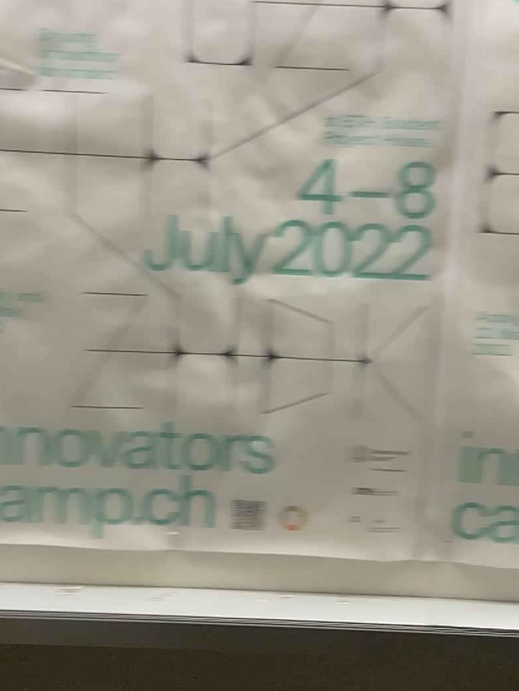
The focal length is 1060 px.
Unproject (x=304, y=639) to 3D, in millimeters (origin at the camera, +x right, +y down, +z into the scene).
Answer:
(78, 511, 1844)

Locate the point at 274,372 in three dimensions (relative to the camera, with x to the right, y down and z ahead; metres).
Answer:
(0.03, 0.05, 1.86)

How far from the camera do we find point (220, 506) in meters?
1.91

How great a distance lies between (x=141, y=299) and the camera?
72.1 inches

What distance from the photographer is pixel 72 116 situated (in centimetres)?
177

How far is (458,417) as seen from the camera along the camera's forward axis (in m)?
1.87

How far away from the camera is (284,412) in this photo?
1.87 meters

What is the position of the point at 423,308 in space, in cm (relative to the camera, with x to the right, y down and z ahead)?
(28, -6, 183)

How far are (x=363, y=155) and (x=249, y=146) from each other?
0.19 meters

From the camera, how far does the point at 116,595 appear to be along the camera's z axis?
74.9 inches

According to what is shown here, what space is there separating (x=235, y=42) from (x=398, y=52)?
0.27 metres

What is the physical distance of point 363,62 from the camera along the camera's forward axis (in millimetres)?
1763

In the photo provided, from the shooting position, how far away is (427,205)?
180cm

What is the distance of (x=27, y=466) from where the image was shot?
1886 mm
